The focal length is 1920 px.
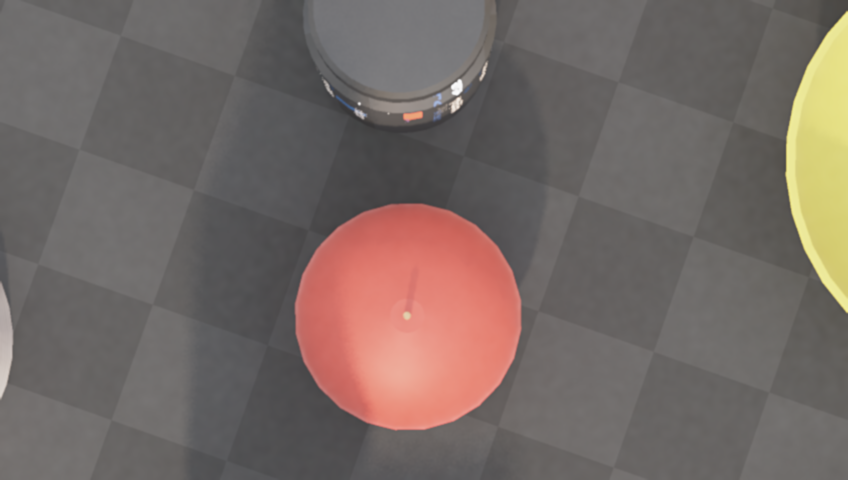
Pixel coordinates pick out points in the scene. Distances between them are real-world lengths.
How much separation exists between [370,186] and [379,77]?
0.100m

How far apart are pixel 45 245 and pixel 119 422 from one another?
7.4 centimetres

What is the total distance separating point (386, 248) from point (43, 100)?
6.39 inches

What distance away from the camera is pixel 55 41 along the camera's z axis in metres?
0.741

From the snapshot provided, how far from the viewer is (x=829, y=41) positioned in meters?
0.694

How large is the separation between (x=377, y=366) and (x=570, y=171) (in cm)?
12.6

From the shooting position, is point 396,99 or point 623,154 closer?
point 396,99

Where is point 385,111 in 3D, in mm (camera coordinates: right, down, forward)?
(-13, -45, 665)

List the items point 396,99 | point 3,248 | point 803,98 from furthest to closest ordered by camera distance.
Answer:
point 3,248, point 803,98, point 396,99

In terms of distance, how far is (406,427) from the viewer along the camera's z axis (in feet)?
2.260

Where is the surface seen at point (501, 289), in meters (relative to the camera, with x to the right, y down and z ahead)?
(0.027, 0.017, 0.677)

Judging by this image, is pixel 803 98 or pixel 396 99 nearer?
pixel 396 99

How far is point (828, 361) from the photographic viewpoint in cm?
73.6

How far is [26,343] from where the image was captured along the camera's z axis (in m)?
0.736

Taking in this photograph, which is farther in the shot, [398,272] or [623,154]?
[623,154]

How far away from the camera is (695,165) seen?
739 millimetres

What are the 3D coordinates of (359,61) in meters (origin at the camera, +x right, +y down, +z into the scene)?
(-0.022, -0.060, 0.645)

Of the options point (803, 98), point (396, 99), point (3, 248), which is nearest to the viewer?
point (396, 99)

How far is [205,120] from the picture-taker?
2.427 feet

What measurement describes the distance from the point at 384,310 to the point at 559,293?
100mm

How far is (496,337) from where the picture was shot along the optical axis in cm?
67.3

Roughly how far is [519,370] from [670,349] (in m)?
0.059

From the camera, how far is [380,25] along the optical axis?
64.6 cm
